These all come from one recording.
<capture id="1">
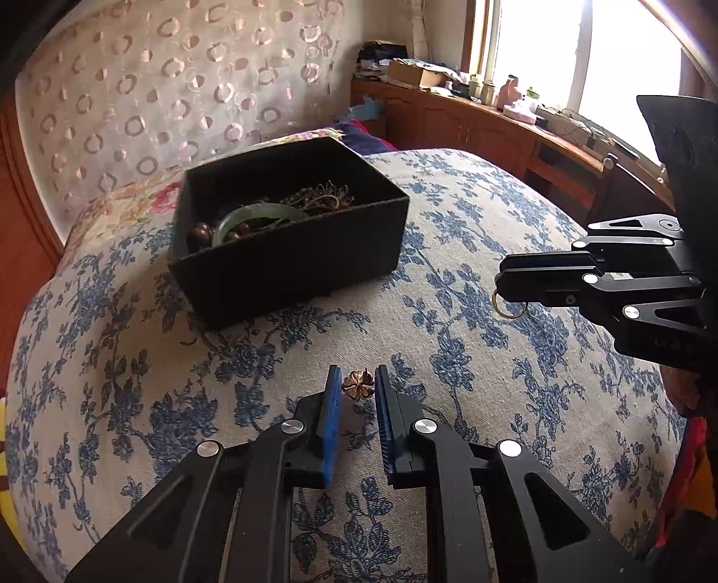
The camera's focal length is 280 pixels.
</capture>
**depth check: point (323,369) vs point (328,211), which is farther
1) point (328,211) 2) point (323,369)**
1

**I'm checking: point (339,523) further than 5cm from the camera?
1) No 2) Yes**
2

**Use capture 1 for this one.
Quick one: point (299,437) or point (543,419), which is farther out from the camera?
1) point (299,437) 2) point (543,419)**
2

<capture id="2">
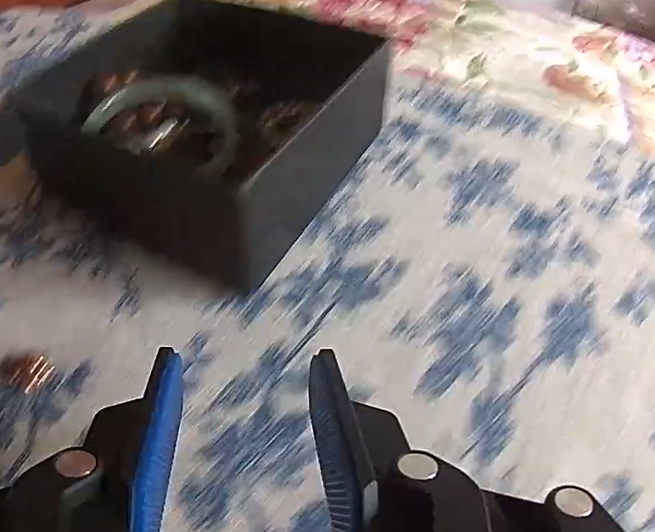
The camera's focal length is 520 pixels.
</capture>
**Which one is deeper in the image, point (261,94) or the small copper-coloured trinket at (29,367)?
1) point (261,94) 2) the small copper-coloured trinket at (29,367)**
1

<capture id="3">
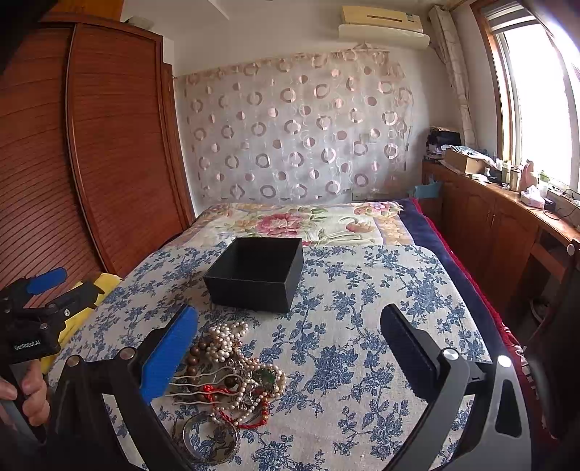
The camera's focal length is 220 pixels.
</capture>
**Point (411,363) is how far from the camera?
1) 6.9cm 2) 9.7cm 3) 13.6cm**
1

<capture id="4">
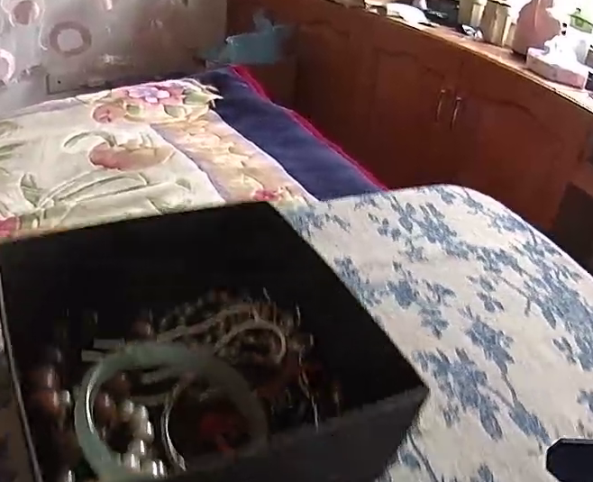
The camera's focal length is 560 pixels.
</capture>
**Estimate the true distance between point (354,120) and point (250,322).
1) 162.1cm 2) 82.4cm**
1

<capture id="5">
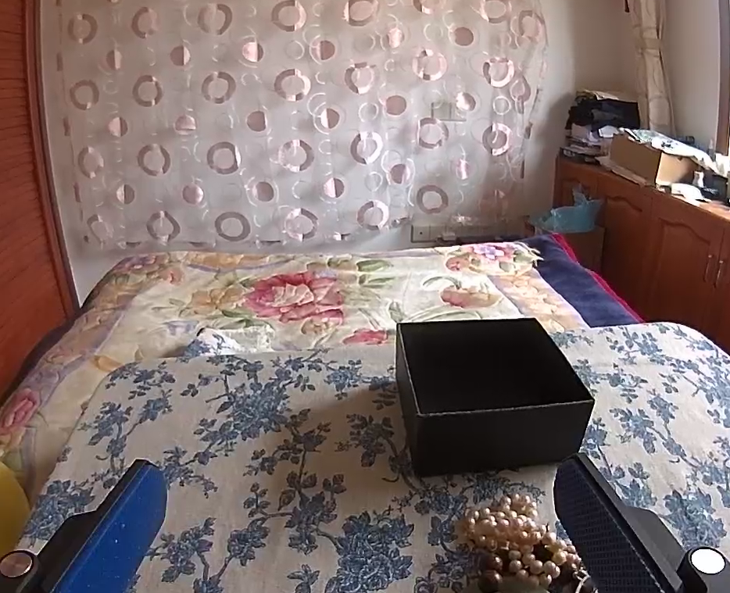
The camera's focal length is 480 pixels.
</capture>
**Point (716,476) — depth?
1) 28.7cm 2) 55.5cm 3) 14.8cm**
1

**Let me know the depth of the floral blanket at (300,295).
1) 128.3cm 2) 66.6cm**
1

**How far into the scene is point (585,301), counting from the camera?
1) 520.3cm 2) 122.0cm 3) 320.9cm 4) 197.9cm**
2

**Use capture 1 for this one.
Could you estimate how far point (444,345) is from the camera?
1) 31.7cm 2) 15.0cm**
2

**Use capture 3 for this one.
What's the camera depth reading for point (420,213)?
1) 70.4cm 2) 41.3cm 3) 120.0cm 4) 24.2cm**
3

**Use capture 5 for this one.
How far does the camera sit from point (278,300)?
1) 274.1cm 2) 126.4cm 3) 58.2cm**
2

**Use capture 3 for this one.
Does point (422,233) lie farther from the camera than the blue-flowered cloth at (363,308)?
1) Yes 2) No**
1

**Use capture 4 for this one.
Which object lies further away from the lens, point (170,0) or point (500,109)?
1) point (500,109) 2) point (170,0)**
2

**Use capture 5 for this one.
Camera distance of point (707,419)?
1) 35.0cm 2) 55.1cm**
1

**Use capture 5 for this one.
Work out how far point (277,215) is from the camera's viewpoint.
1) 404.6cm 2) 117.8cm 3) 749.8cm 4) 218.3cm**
4

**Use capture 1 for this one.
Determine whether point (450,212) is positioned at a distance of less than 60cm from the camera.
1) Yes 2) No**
1

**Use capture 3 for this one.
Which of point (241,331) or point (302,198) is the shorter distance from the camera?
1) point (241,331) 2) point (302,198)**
1

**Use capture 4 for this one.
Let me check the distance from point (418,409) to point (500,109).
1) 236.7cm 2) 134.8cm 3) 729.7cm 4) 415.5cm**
2

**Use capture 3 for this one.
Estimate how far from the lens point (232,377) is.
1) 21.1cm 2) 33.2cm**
1

